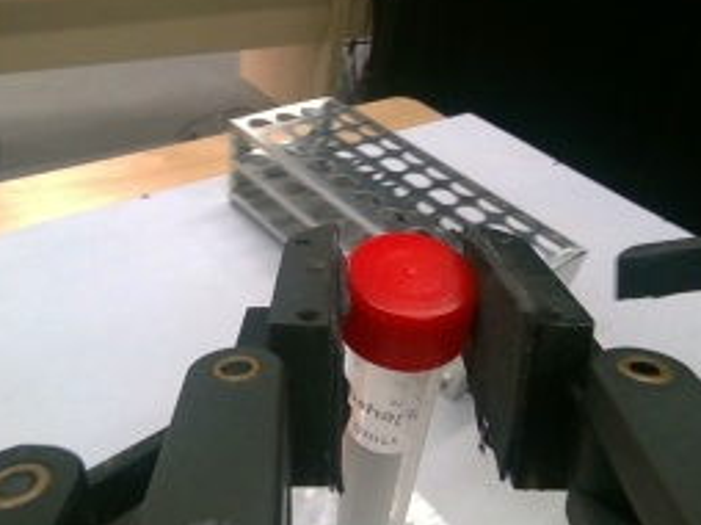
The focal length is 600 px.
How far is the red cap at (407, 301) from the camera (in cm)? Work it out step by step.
Real span ≈ 2.0 cm
Edges: (351, 297), (472, 307)
Apparent span = √((472 - 351)² + (307 - 297)²) = 121 px
Distance from the camera = focal length · real span / apparent span = 600 · 2.0 / 121 = 9.9 cm
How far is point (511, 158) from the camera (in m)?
0.621
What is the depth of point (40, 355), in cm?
34.1
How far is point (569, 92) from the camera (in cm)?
126.2
